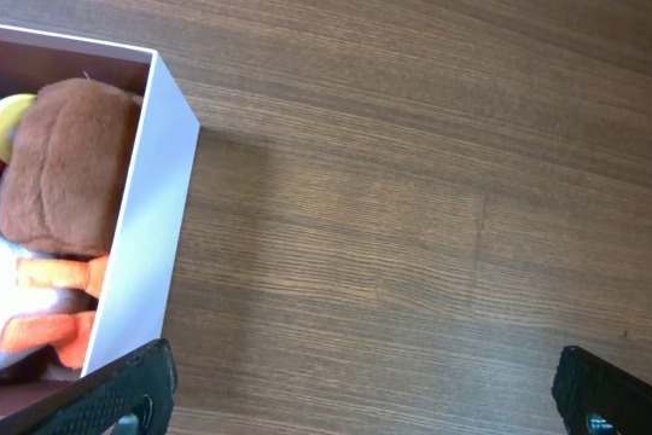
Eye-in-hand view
<question>Determine the left-right offset of the yellow round toy from the fingertips.</question>
<answer>22.5 centimeters to the left to line up with the yellow round toy.</answer>
<question>From the tips of the fingers, how far forward along the approach axis is the brown plush?</question>
<answer>11.8 centimeters forward.</answer>
<question>Where is the yellow round toy vertically relative to where my hand is pointing, in the wrist camera image?</question>
<answer>Estimate: 3.0 centimeters up.</answer>
<question>left or right of the jaws: the brown plush</question>
<answer>Left, judging by the image.</answer>
<question>vertical offset of the brown plush from the tool axis in the gripper frame?</question>
<answer>Roughly 0.8 centimeters up.</answer>
